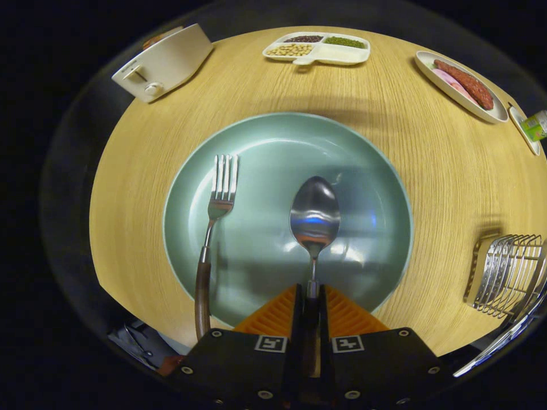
Prompt: Straight-line distance, the pale green plate near <376, 170> to the surface at <182, 169>?
Response: 17.0 centimetres

Prompt: If I'm looking through this camera, how far away is the fork near <217, 196>?
Response: 17.3 centimetres

Prompt: Distance, the metal spoon near <314, 213> to the fork near <217, 196>?
Response: 9.3 centimetres

Prompt: Based on this photo, what's the distance between the surface at <351, 284> and the surface at <462, 179>?
Response: 18.1 centimetres

Prompt: Where along the depth axis is the surface at <182, 169>, counting from the camera?
Response: 15.8 centimetres

